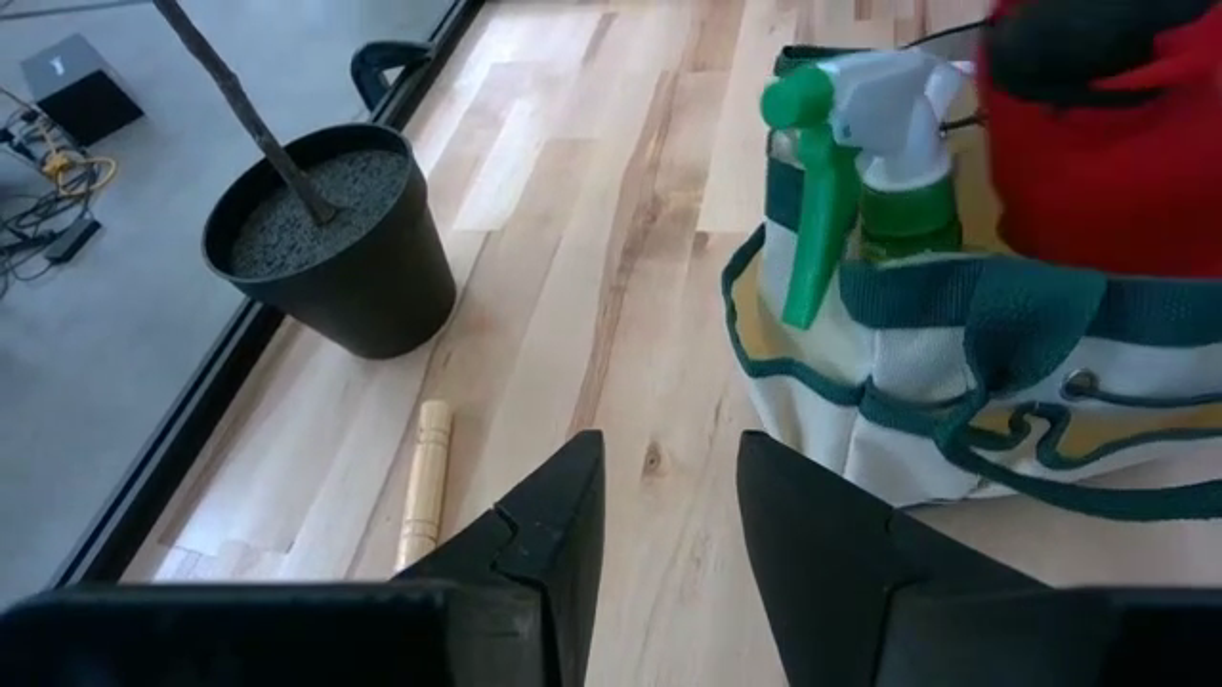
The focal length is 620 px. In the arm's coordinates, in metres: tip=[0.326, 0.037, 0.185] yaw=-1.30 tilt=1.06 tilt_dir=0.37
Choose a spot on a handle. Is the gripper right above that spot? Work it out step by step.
Handle: at (426, 483)
Spot straight below the gripper: (729, 685)
Gap right in the image ≈ -0.140 m
Gap up in the image ≈ 0.095 m
Image right, in the arm's axes = (cos(yaw), sin(yaw)) = (cos(-1.30), sin(-1.30)) = (0.267, -0.964)
Image up, in the arm's axes = (-sin(yaw), cos(yaw)) = (0.964, 0.267)
Move = gap right × image right + gap up × image up = -0.140 × (0.267, -0.964) + 0.095 × (0.964, 0.267) = (0.054, 0.160) m
Target = tip + move = (0.326, 0.037) + (0.054, 0.160) = (0.380, 0.197) m
Length of the move = √(0.054² + 0.160²) = 0.169 m
Lined up (within 0.02 m)? 0.169 ≥ 0.02, so no
